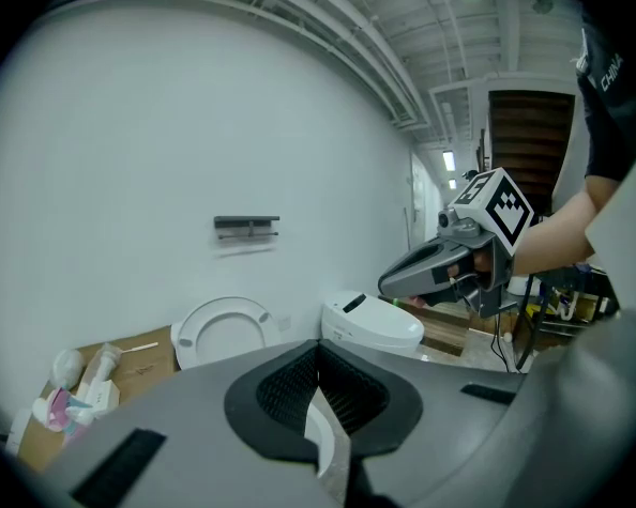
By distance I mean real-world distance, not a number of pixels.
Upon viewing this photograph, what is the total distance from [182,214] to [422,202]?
12.779ft

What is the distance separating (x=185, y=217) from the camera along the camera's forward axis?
1.879 feet

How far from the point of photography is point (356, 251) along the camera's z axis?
1.46 meters

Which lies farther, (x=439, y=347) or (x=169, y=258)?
(x=439, y=347)

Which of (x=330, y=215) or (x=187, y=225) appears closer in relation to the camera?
(x=187, y=225)

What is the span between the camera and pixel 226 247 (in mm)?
713

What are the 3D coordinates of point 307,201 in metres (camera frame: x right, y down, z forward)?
(-0.066, -0.342, 1.024)

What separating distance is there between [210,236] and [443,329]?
1.99m

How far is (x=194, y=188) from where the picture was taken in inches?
22.86

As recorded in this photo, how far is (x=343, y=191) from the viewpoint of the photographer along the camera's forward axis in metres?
1.25

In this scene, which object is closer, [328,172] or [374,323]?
[374,323]

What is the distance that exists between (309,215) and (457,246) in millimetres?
961

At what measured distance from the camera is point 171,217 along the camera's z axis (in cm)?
53.3

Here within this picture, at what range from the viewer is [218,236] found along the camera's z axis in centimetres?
62.0

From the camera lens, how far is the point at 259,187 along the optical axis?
2.610 feet

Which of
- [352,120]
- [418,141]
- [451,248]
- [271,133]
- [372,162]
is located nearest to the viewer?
[451,248]

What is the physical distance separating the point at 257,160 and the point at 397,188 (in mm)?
1997

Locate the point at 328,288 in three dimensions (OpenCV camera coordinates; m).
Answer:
(0.079, 0.268, 1.240)

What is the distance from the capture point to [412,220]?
2649mm

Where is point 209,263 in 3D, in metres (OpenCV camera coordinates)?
(-0.499, 0.042, 0.663)

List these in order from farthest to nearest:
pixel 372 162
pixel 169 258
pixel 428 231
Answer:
pixel 428 231
pixel 372 162
pixel 169 258

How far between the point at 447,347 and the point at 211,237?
189.5 centimetres

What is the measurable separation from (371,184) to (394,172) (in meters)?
0.77
